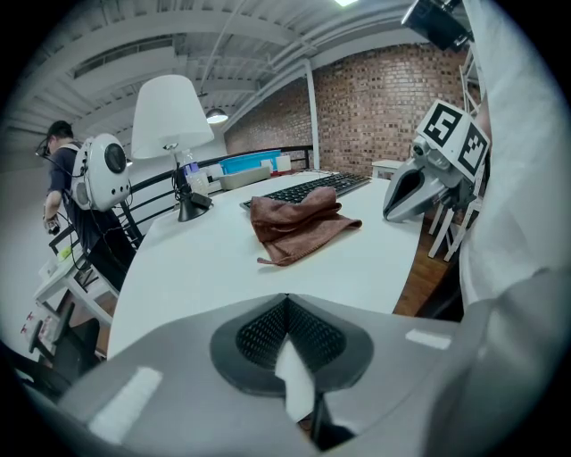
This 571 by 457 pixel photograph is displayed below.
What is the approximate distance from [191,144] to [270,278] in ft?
1.32

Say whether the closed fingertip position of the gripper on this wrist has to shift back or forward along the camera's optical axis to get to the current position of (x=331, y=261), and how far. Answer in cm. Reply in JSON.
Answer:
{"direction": "forward", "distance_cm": 3.7}

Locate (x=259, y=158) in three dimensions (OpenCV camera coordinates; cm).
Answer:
(-17.5, -46.8, 83.2)

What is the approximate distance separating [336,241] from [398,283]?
0.09m

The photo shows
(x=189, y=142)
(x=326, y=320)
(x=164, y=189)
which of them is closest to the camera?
(x=326, y=320)

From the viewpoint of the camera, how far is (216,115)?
2144 mm

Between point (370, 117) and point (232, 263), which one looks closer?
point (232, 263)

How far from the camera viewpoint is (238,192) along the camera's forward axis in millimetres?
494

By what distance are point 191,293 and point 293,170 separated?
83.8 cm

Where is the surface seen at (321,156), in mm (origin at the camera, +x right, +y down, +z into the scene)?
(648, -1288, 2206)

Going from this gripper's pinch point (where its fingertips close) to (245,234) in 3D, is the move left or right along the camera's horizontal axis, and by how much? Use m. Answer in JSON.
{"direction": "left", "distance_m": 0.074}

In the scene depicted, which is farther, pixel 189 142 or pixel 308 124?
pixel 308 124

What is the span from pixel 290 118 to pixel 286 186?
292.9cm

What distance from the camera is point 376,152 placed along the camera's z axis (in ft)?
4.91

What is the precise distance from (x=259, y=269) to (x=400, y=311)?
0.15m

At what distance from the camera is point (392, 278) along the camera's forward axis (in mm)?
111

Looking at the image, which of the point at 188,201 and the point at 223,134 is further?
the point at 223,134

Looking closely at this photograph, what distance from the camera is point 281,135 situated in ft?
9.12

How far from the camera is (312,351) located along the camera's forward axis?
0.07 meters

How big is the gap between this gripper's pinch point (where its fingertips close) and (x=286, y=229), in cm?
8.9

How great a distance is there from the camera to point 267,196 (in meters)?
0.32

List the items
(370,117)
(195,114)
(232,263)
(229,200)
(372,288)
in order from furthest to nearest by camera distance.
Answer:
(370,117), (229,200), (195,114), (232,263), (372,288)

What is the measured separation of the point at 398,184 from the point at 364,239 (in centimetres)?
12.2

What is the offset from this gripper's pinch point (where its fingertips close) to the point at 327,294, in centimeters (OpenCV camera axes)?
(3.0, 0.6, 0.2)

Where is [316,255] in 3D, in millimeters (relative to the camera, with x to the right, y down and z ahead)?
(37, 33, 157)

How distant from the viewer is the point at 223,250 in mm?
188

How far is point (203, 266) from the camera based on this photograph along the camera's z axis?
6.33 inches
